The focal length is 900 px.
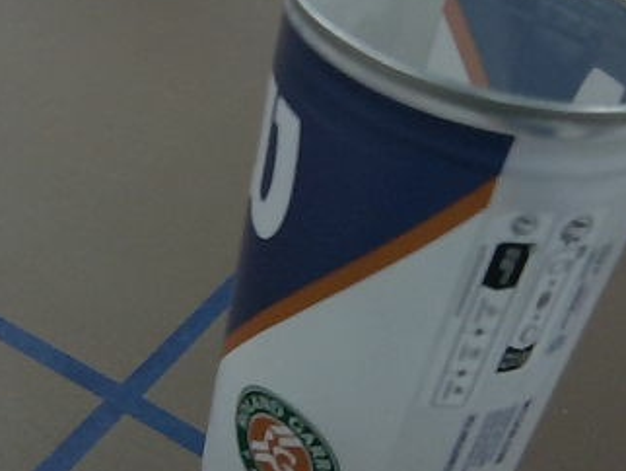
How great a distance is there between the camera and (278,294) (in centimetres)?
17.9

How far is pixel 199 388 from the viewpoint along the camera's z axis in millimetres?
357

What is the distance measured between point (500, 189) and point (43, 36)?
47.4 centimetres

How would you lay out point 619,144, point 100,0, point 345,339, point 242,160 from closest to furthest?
1. point 619,144
2. point 345,339
3. point 242,160
4. point 100,0

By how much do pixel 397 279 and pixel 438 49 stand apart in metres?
0.064

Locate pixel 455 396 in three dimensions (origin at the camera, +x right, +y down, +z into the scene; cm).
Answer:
(2.7, 3.0, 17.4)

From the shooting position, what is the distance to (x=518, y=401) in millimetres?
181

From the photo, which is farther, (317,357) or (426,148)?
(317,357)

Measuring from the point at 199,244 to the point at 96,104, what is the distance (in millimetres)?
132

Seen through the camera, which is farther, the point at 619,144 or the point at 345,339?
the point at 345,339

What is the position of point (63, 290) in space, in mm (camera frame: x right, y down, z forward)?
(-108, 24, 384)

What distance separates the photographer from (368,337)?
0.170m

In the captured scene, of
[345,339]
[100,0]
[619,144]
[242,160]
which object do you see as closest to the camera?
[619,144]

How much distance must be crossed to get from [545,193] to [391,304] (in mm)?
35

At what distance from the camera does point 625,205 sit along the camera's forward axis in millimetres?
154

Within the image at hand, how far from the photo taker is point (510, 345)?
6.58 inches

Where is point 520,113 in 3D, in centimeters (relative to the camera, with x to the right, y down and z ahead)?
(3.1, -1.8, 13.6)

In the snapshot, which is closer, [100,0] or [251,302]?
[251,302]

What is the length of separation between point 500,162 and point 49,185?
1.111 ft

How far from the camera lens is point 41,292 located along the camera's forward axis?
0.381 metres

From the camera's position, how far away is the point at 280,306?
0.180 metres

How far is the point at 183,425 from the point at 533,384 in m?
0.190

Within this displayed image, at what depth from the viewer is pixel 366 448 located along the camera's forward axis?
184 mm
